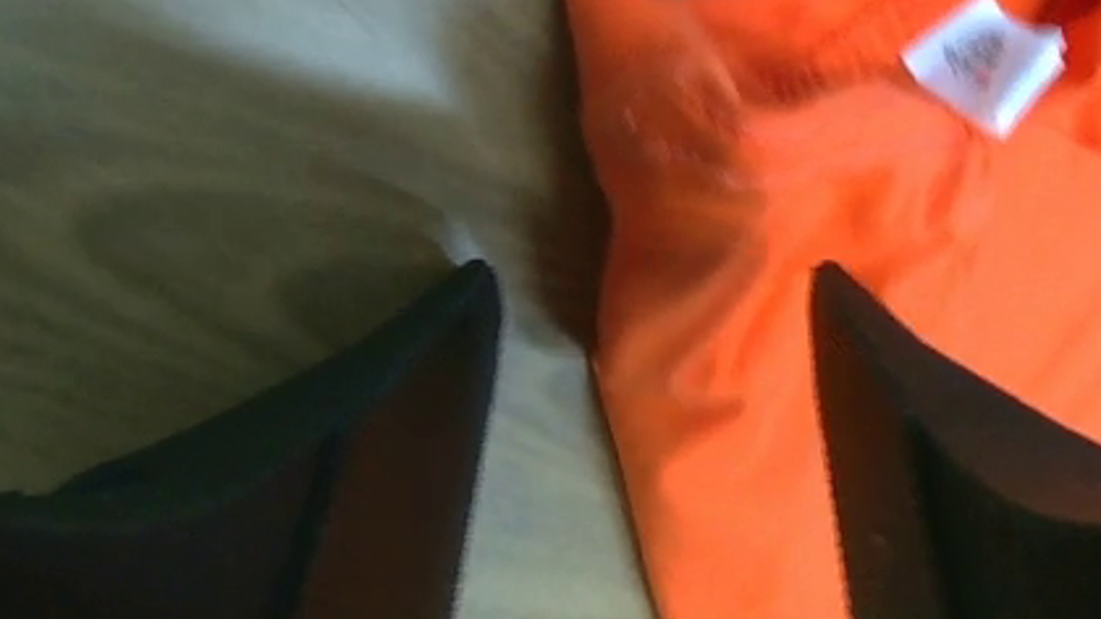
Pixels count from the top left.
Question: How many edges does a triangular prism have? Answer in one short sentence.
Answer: A triangular prism has nine edges.

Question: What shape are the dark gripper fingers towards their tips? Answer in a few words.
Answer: Tapered, narrowing to a point

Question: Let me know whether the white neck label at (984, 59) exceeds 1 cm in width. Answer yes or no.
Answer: Yes.

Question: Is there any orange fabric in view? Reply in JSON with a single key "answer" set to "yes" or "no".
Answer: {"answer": "yes"}

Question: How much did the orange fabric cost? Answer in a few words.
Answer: Can't tell from the photo.

